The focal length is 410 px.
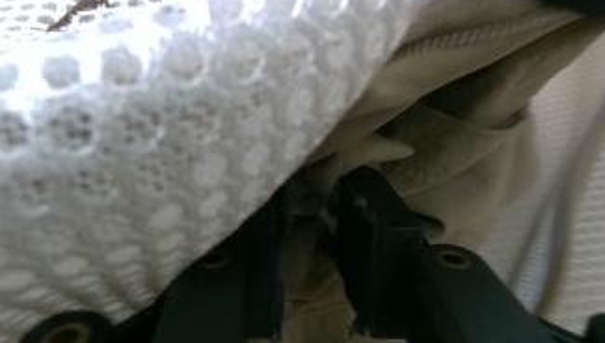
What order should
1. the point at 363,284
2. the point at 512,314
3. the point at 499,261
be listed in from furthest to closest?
the point at 499,261 → the point at 363,284 → the point at 512,314

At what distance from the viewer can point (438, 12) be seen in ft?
0.214

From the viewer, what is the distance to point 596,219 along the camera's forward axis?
14.6 cm

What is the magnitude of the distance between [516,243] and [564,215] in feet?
0.067

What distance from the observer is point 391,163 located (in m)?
0.103

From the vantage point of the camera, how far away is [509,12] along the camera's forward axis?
6.8 cm

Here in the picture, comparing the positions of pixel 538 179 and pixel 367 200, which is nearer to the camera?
pixel 367 200

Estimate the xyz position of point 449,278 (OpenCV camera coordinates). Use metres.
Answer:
(0.024, 0.017, 0.067)

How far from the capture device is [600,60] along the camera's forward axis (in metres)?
0.177

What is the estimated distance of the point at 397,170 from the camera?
103 millimetres

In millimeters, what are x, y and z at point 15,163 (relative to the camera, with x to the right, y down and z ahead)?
(-42, -1, 57)

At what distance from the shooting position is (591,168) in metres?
0.155

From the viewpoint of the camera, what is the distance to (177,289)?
0.205 feet

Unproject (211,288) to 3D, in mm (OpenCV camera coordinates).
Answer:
(-15, 18, 63)

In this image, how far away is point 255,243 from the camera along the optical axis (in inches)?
3.00

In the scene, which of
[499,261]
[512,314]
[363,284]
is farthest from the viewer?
[499,261]

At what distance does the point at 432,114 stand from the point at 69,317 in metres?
0.084

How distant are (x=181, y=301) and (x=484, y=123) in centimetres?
7.8

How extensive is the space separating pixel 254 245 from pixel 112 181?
28 millimetres

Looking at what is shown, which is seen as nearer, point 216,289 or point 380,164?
point 216,289

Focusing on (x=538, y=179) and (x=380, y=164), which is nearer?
(x=380, y=164)

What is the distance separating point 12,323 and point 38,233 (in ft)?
0.074
